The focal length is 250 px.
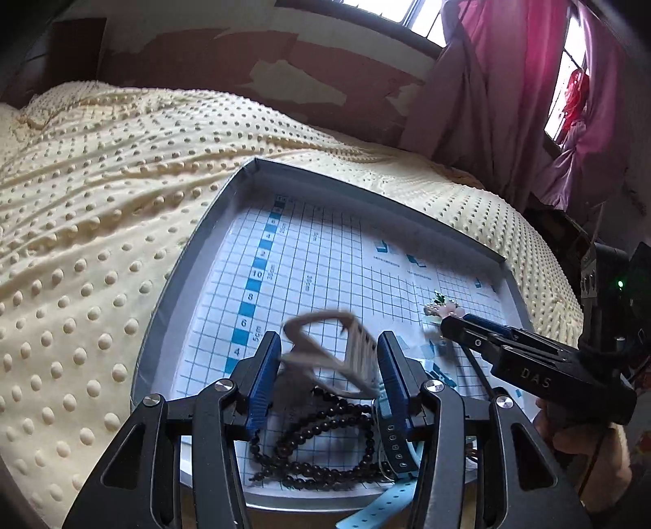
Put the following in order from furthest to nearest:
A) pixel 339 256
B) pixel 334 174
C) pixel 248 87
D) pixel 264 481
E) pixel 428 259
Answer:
1. pixel 248 87
2. pixel 334 174
3. pixel 428 259
4. pixel 339 256
5. pixel 264 481

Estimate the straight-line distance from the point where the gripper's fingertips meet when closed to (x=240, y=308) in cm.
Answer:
6.1

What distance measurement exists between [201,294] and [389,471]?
0.158 metres

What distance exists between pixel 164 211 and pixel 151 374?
0.497ft

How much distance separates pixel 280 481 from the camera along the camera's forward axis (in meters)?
0.095

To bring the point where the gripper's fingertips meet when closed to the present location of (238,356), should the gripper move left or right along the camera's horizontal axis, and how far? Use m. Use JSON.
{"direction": "left", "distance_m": 0.052}

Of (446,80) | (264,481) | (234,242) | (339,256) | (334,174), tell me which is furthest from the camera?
(446,80)

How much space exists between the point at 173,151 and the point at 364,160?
19.17 inches

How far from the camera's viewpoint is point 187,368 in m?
0.119

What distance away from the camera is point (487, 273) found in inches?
11.44

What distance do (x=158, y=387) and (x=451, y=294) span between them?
0.265 m

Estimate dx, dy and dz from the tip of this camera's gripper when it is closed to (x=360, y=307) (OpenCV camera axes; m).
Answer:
(0.025, -0.009, 0.057)

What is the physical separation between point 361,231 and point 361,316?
3.67 inches

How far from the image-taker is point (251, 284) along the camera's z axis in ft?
0.541

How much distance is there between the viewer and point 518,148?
67.5cm

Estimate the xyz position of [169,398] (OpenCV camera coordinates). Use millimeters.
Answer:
(-86, 67, 104)

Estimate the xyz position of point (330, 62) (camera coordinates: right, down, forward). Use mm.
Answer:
(14, -757, 653)

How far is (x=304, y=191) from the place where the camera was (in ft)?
0.748

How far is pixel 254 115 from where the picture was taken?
334 millimetres

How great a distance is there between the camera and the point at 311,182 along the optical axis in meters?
0.225

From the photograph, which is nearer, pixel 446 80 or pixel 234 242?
pixel 234 242

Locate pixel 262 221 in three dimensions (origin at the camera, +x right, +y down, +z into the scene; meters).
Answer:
(-0.055, -0.045, 0.204)

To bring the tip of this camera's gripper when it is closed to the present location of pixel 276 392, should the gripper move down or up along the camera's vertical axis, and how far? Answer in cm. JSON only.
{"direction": "down", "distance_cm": 3.3}

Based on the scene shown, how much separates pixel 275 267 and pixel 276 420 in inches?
4.15

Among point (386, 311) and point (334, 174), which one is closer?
point (386, 311)

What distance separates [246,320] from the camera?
0.149m

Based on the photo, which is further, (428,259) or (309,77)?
(309,77)
